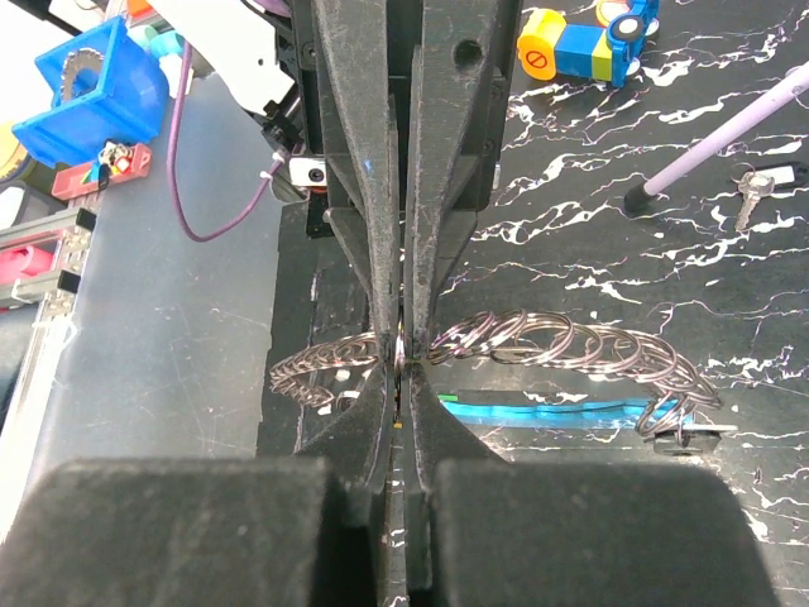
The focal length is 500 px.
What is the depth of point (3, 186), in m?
1.97
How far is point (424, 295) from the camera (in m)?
0.13
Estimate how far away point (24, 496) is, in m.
0.66
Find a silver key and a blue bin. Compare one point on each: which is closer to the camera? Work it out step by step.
Silver key: at (756, 186), depth ≈ 41.2 cm
Blue bin: at (121, 110), depth ≈ 74.2 cm
Compare the depths: 41.2 < 74.2
Closer to the camera: silver key
